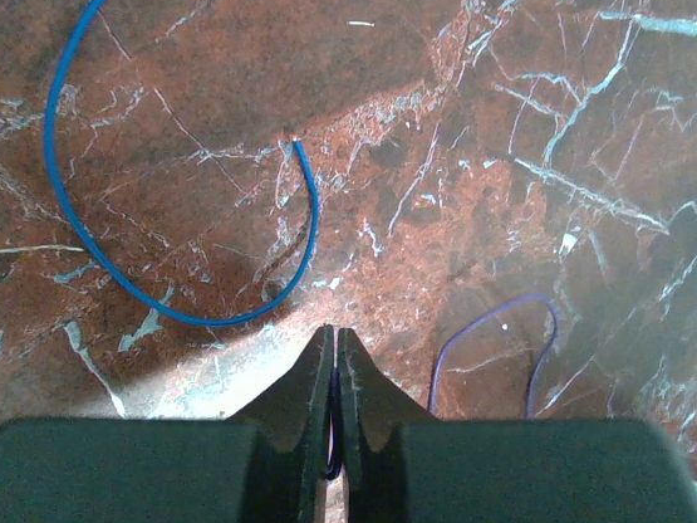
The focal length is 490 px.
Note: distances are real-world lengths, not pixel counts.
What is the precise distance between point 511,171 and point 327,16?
0.097m

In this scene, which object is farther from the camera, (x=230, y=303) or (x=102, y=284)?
(x=230, y=303)

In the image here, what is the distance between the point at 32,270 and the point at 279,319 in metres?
0.070

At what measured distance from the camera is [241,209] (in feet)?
0.471

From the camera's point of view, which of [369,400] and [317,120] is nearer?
[369,400]

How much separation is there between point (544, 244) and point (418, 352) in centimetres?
7.9

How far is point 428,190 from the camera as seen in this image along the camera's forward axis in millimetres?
180

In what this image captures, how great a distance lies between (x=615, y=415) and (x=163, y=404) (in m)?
0.261

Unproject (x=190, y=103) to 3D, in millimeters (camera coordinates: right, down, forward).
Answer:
(-42, -42, 130)

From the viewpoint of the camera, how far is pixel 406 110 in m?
0.168

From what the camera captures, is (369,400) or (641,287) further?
(641,287)

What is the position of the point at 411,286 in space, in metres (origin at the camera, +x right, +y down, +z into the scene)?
(0.023, 0.009, 0.184)

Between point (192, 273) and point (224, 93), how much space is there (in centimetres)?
5.1

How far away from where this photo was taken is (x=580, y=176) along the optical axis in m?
0.226

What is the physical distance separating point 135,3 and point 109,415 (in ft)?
0.354

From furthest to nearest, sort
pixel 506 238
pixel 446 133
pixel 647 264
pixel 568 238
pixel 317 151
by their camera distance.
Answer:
pixel 647 264
pixel 568 238
pixel 506 238
pixel 446 133
pixel 317 151

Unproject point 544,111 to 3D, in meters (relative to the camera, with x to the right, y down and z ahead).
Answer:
(0.080, -0.062, 0.204)

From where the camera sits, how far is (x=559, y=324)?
0.785 feet

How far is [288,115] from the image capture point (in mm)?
146

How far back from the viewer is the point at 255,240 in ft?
0.484

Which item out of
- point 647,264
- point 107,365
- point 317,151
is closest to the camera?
point 107,365

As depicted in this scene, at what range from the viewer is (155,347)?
0.451 ft

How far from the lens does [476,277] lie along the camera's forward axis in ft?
0.662
